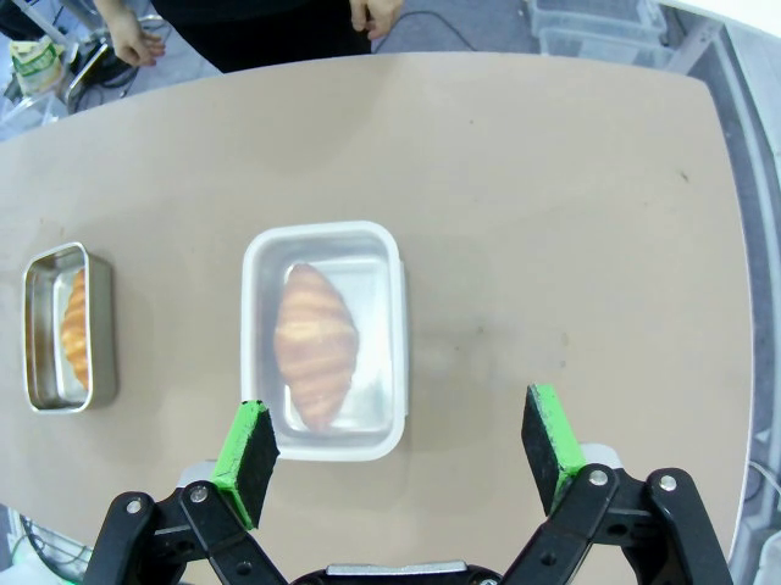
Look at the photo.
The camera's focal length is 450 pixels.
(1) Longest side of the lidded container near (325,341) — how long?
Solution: 19.4 cm
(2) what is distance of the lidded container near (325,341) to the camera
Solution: 36.1 cm
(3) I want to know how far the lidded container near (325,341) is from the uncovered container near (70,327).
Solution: 29.2 cm
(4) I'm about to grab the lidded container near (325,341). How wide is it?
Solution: 13.7 cm
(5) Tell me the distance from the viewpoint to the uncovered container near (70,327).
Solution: 39.2 cm
